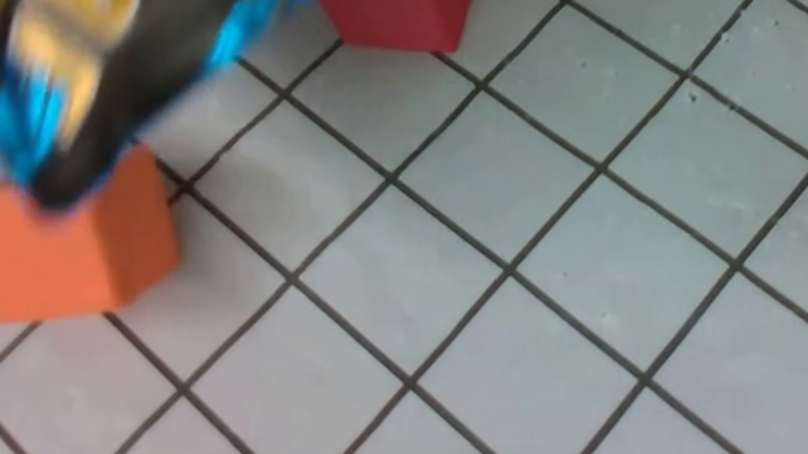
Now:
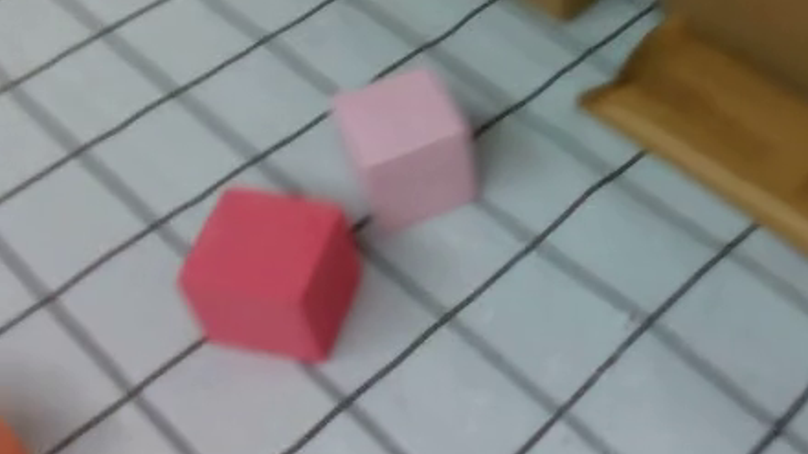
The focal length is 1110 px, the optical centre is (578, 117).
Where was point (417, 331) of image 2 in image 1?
[540, 14]
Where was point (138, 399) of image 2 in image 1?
[291, 98]
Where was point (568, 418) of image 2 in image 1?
[694, 78]
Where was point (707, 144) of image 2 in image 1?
out of view
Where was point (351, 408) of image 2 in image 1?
[488, 89]
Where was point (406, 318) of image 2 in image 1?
[528, 3]
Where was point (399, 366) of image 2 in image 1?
[528, 47]
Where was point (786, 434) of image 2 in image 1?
out of view
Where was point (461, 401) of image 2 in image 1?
[590, 73]
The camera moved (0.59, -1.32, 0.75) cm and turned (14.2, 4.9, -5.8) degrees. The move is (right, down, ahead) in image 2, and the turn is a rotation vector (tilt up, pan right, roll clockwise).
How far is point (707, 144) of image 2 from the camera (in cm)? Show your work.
In image 1: out of view, so can't triangulate
Depth ≈ 37.6 cm
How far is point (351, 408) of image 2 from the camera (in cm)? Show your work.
In image 1: (488, 89)
Lens distortion: small
Corrected for the turn = (488, 89) rotated by (-14.2, -4.9, 5.8) degrees = (377, 355)
Disparity in y = 355 − 408 = -53 px
Pixels from centre = 355 − 117 = 238 px
Depth = (focal length × move down − pixels from centre × move ahead) ÷ disparity = (1110 × (-1.32) − 238 × 0.75) ÷ (-53) = (-1465.2 − 178.5) ÷ (-53) = -1643.7 ÷ (-53) = 31.0 cm
